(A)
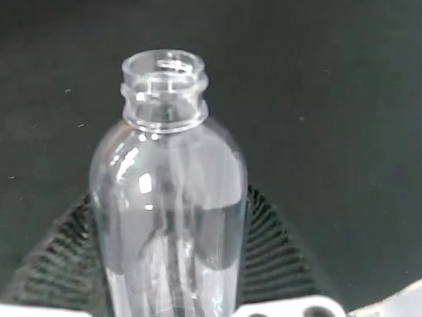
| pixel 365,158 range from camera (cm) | 27 |
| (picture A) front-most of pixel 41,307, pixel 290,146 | pixel 41,307 |
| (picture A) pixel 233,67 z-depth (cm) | 23 |
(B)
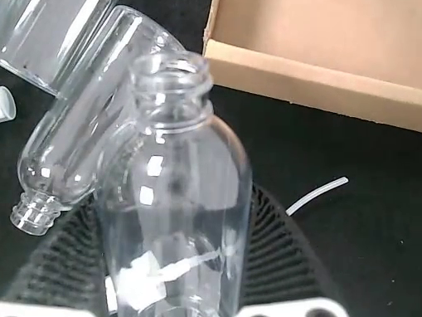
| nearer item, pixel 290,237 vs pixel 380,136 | pixel 290,237 |
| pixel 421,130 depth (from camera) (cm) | 21 |
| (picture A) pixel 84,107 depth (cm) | 22 |
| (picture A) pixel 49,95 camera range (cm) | 21 |
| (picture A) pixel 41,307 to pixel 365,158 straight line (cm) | 24 |
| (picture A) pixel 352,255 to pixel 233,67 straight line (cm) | 16 |
